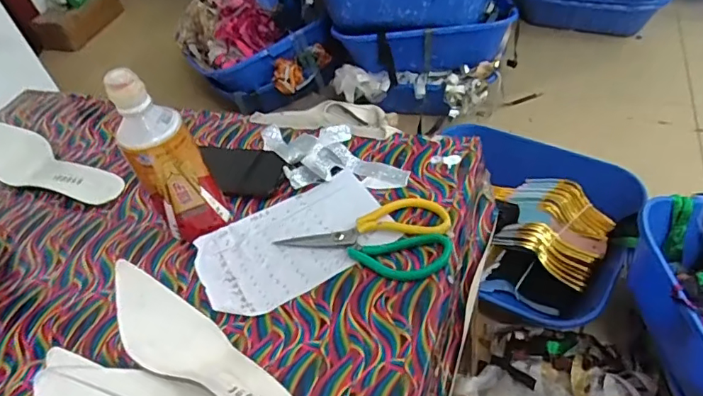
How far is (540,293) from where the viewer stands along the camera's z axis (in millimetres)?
1197

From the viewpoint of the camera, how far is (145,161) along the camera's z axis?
52.2cm

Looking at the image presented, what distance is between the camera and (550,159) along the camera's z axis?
132.6 cm

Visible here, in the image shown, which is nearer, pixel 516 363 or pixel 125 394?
pixel 125 394

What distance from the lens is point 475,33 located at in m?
1.646

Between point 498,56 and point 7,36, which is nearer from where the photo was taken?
point 7,36

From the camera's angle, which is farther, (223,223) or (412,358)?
(223,223)

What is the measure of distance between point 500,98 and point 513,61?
14.9 cm

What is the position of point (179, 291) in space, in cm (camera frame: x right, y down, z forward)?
(-18.0, 9.9, 55.8)

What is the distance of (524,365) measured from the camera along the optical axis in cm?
108.5

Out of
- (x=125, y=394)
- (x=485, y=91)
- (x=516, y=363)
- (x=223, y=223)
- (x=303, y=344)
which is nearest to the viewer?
(x=125, y=394)

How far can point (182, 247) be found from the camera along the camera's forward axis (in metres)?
0.598

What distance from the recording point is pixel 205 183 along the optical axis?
568mm

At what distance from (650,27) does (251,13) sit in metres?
1.705

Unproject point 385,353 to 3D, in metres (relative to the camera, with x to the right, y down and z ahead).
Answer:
(0.032, 0.142, 0.462)

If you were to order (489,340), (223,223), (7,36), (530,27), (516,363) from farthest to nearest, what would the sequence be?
(530,27) → (489,340) → (516,363) → (7,36) → (223,223)

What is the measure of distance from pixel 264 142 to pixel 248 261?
19.1 centimetres

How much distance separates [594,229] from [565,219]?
77 millimetres

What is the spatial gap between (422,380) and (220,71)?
1.625m

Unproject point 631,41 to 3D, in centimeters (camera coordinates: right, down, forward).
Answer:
(125.2, -70.0, 217.8)

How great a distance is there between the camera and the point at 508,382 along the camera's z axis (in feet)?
3.421

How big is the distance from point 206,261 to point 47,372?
181 mm

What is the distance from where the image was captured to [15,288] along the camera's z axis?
1.982ft
